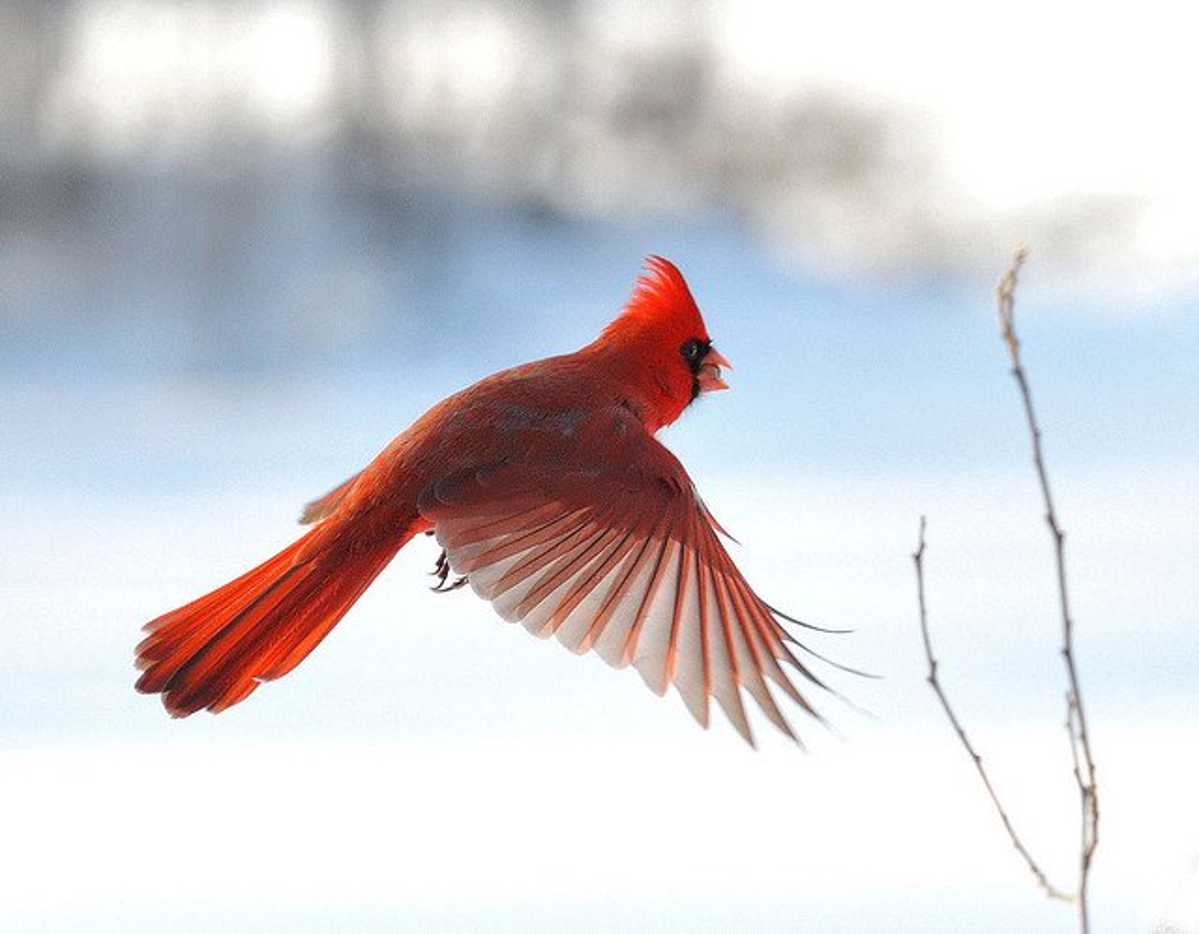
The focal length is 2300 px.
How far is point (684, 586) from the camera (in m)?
0.741
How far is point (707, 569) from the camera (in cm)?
75.2
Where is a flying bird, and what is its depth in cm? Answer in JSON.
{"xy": [525, 532], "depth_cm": 73.5}
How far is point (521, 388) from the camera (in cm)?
77.0
